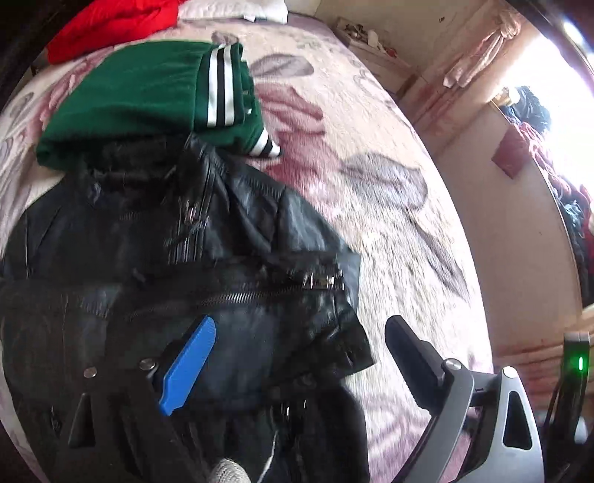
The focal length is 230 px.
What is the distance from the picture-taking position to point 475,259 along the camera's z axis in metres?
0.937

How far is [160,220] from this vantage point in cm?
19.2

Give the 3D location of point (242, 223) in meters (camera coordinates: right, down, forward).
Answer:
(-0.054, -0.027, 0.213)

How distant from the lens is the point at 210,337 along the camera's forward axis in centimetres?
10.8

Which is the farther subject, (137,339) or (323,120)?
(323,120)

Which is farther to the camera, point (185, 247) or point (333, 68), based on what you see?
point (333, 68)

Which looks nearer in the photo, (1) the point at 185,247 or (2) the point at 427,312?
(1) the point at 185,247

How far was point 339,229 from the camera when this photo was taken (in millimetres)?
272

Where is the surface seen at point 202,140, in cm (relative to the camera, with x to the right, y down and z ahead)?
(-10.2, -11.8, 20.5)

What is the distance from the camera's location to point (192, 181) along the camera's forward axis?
199 mm

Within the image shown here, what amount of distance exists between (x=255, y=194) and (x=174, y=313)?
13.9cm

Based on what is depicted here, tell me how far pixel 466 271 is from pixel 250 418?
0.419m

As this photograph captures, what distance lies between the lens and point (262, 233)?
217 mm

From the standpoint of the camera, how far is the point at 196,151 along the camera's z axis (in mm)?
197

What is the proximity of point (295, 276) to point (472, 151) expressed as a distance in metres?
1.253

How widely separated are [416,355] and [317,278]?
136 millimetres

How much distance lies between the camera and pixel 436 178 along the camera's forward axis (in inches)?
16.18

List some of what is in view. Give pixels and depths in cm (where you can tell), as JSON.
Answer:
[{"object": "black leather jacket", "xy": [156, 260], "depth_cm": 18.2}, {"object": "red garment", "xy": [111, 22]}, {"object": "flowered fleece bed cover", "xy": [371, 193], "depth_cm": 31.4}]
